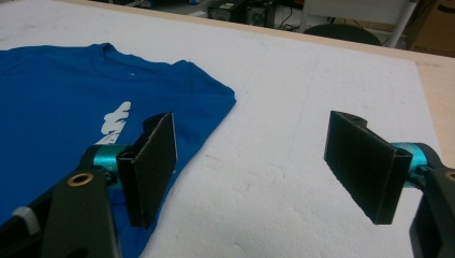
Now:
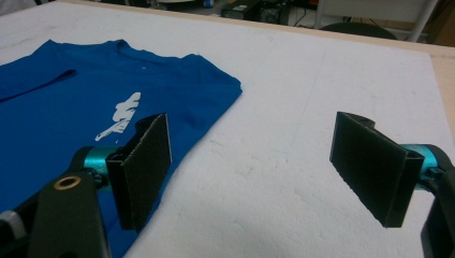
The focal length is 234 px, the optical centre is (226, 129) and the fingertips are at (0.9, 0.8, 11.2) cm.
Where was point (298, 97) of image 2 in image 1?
[293, 107]
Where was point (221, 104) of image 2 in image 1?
[215, 116]
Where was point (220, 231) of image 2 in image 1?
[220, 254]
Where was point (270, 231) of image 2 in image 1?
[271, 253]
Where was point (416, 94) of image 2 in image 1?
[406, 104]
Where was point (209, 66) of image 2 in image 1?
[201, 73]
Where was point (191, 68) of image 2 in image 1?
[183, 75]
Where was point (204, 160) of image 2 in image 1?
[200, 177]
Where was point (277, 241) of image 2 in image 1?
out of view
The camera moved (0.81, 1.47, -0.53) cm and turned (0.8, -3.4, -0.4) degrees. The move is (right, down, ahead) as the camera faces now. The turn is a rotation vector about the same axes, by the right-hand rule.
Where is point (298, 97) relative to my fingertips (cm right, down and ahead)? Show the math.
Match in image 1: (293, 107)
Lens distortion: small
Without the rotation = (293, 107) rotated by (-0.8, 3.4, 0.4) degrees = (308, 110)
Shift in y = 110 - 97 = 13 px
Pixels from centre = 110 - 129 = -19 px
Depth = (focal length * move down - pixels from centre * move ahead) / shift = (234 * 1.47 - (-19) * (-0.53)) / 13 = (343.98 - 10.07) / 13 = 333.91 / 13 = 25.7 cm
Right of the camera = (x - centre x) * depth / focal length = (298 - 226) * 25.7 / 234 = 7.9 cm
Down from the camera = (y - centre y) * depth / focal length = (97 - 129) * 25.7 / 234 = -3.5 cm
Offset = (right, down, depth) - fingertips = (7.9, -3.5, 25.7) - (0.9, 0.8, 11.2) = (7.0, -4.3, 14.5) cm
Between the fingers? no
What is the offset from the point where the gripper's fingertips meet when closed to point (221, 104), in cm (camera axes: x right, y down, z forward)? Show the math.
Match in image 1: (215, 116)
Lens distortion: small
Without the rotation = (215, 116) rotated by (-0.8, 3.4, 0.4) degrees = (229, 119)
Shift in y = 119 - 104 = 15 px
Pixels from centre = 119 - 129 = -10 px
Depth = (focal length * move down - pixels from centre * move ahead) / shift = (234 * 1.47 - (-10) * (-0.53)) / 15 = (343.98 - 5.3) / 15 = 338.68 / 15 = 22.6 cm
Right of the camera = (x - centre x) * depth / focal length = (221 - 226) * 22.6 / 234 = -0.5 cm
Down from the camera = (y - centre y) * depth / focal length = (104 - 129) * 22.6 / 234 = -2.4 cm
Offset = (right, down, depth) - fingertips = (-0.5, -2.4, 22.6) - (0.9, 0.8, 11.2) = (-1.4, -3.2, 11.4) cm
Between the fingers? no
